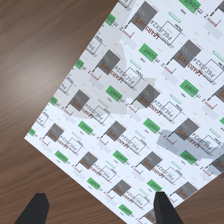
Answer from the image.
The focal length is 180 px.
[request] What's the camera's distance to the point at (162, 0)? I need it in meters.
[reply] ~0.173 meters.
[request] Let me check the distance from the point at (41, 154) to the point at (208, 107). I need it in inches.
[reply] ~8.6 inches.
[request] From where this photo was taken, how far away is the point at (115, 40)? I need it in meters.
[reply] ~0.191 meters.
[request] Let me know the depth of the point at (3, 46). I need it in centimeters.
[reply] ~21.7 centimeters.
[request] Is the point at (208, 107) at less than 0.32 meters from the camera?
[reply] Yes.
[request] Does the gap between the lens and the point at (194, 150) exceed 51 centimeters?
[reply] No.
